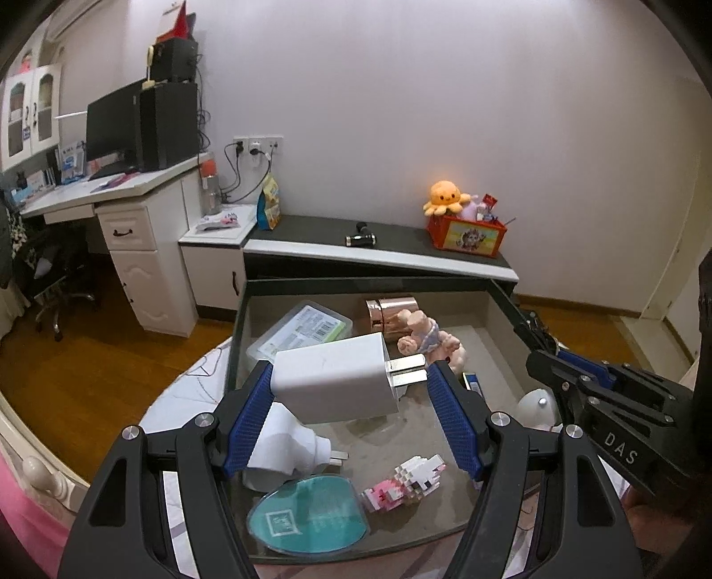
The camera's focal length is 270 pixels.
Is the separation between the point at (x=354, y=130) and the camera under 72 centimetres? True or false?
false

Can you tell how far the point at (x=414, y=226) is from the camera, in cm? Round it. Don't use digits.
one hundred thirty-three centimetres

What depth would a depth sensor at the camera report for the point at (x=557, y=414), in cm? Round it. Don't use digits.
sixteen centimetres

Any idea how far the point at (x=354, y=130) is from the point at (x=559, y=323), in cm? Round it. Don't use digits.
one hundred seventy-three centimetres

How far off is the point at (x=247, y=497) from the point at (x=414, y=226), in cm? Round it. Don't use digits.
one hundred thirty-four centimetres

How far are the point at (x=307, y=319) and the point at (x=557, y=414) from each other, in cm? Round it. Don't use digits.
twenty-four centimetres

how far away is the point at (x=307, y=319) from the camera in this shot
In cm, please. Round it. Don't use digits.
twenty-five centimetres

